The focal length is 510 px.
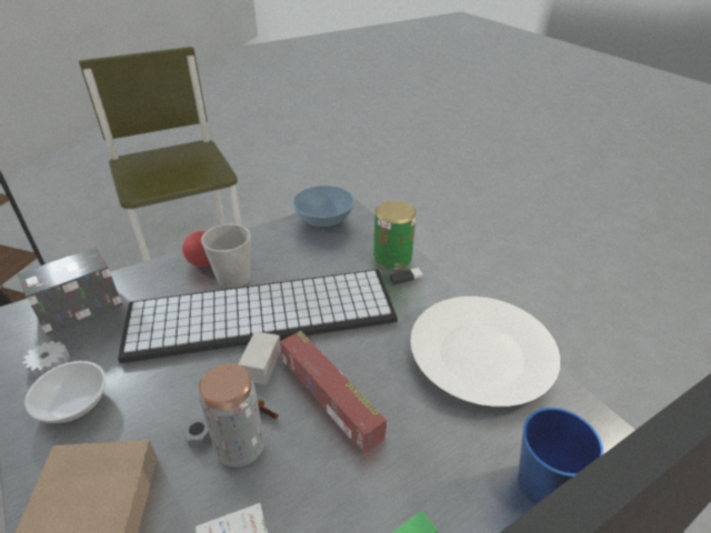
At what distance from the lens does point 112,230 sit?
2504 mm

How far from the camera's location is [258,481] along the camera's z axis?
0.624m

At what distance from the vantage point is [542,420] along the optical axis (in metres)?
0.603

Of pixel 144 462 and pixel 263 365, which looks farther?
pixel 263 365

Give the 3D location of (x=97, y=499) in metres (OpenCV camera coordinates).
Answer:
(-0.287, 0.258, 0.564)

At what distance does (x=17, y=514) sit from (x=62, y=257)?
2.013m

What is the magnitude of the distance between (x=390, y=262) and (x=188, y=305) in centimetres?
36.1

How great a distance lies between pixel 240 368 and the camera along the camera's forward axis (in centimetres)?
59.4

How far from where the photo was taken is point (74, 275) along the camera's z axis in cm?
79.8

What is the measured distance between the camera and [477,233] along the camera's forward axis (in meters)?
2.495

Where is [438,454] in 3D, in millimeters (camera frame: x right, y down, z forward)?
(106, 242, 653)

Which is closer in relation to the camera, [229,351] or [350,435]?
[350,435]

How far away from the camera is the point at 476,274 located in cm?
224.7

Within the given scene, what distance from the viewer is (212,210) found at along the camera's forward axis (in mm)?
2651

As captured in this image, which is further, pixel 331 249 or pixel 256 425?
pixel 331 249

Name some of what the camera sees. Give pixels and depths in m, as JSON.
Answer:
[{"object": "box", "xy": [334, 392], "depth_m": 0.676}, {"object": "jar", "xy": [231, 414], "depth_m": 0.567}, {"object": "gear", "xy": [46, 358], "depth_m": 0.752}, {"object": "plate", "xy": [486, 351], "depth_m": 0.786}]

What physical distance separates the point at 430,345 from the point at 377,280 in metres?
0.168

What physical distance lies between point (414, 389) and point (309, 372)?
0.156 m
